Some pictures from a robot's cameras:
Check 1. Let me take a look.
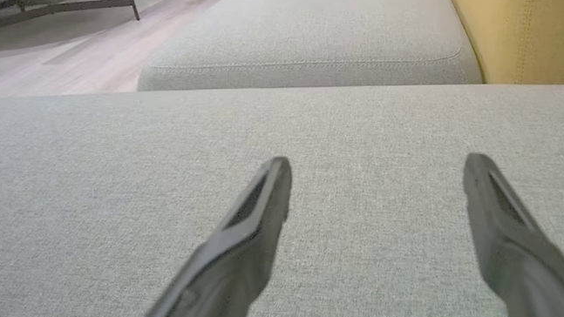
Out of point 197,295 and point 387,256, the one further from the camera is point 387,256.
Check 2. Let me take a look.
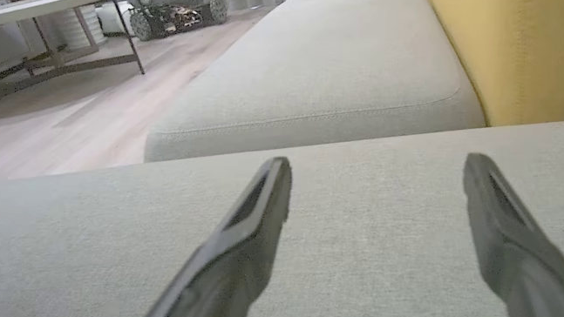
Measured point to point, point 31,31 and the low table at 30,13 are 0.881 metres apart.
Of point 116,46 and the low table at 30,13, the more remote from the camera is point 116,46.
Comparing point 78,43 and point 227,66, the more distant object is point 78,43.
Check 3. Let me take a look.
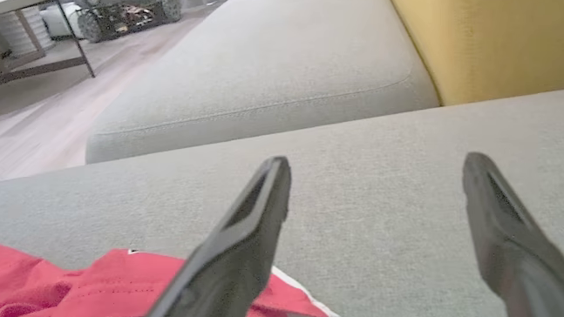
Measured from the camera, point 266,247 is 0.090 metres away.
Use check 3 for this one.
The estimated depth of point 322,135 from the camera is 0.437 metres.
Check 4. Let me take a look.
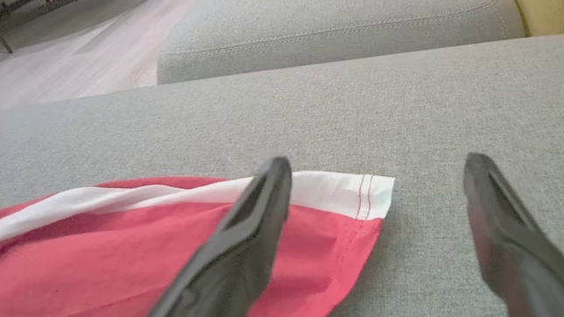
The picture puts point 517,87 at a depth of 0.289 metres.
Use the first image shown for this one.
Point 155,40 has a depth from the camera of 2.047 metres.
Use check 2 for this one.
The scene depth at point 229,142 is 0.697 metres.
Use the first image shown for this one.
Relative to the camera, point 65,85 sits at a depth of 1.694 metres.
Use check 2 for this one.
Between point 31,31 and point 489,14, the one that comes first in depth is point 489,14.
